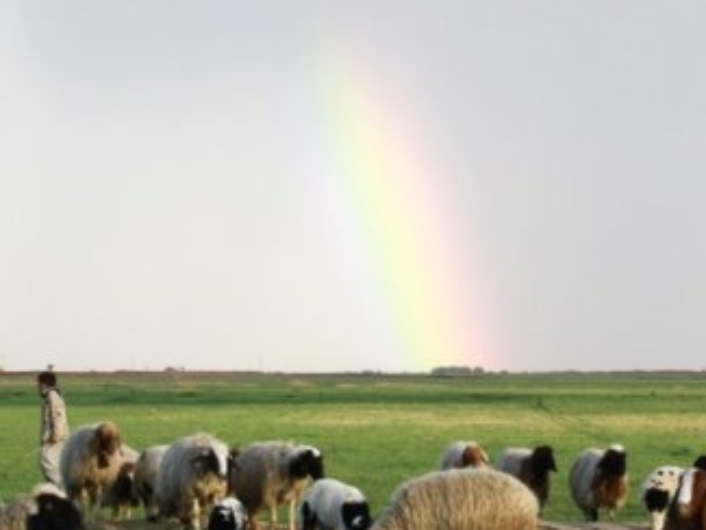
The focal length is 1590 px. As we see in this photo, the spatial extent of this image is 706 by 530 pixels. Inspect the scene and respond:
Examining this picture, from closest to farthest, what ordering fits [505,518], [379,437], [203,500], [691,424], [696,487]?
[696,487] → [505,518] → [203,500] → [379,437] → [691,424]

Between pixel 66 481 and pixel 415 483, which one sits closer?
pixel 415 483

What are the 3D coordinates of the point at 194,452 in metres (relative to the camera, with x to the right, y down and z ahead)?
(-2.41, 2.86, 24.26)

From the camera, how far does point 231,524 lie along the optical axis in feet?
67.9

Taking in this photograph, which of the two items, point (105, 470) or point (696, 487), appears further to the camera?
point (105, 470)

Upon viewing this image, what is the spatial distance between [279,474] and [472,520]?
5994 mm

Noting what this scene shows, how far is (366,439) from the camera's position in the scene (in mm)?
53083

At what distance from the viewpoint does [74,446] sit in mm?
26958

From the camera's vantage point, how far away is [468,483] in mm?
19321

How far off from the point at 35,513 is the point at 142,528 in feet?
34.5

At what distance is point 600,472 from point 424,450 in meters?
20.1

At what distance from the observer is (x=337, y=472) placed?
1499 inches

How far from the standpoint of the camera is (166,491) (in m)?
24.7

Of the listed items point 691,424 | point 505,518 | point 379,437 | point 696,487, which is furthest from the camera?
point 691,424

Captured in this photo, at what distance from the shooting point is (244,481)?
24728 mm

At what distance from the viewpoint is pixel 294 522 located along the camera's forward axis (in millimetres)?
25149

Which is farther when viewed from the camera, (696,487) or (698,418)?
(698,418)

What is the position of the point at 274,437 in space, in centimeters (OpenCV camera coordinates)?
(-260, 575, 5308)

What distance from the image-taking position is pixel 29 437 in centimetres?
5434

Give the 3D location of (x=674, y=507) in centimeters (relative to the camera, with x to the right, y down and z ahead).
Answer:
(277, 209, 1364)

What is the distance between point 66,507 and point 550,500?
62.1 feet

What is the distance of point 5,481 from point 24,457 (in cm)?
884

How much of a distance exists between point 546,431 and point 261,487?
38.0 m
